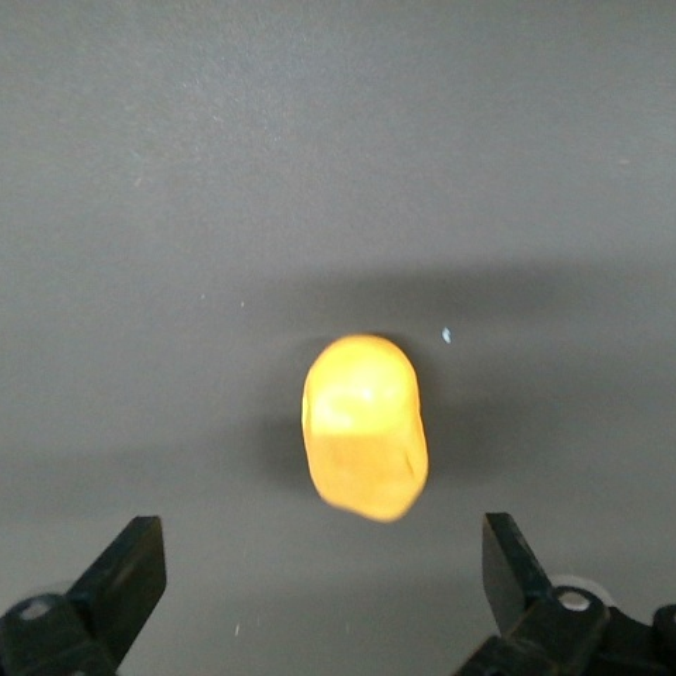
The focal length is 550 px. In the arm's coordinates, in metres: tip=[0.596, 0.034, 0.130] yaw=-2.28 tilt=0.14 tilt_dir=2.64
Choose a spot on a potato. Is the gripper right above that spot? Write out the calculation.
Potato: at (366, 427)
Where the gripper would land: (330, 436)
Offset right in the image: about 0.017 m
Offset up in the image: about 0.004 m
Image right, in the arm's axes = (cos(yaw), sin(yaw)) = (cos(-2.28), sin(-2.28)) = (-0.651, -0.759)
Image up, in the arm's axes = (-sin(yaw), cos(yaw)) = (0.759, -0.651)
Move = offset right * image right + offset up * image up = 0.017 * (-0.651, -0.759) + 0.004 * (0.759, -0.651) = (-0.008, -0.016) m
Goal = tip + move = (0.596, 0.034) + (-0.008, -0.016) = (0.588, 0.018) m
Length of the move = sqrt((-0.008)^2 + (-0.016)^2) = 0.018 m
Lined up (within 0.02 m)? 0.018 < 0.02, so yes
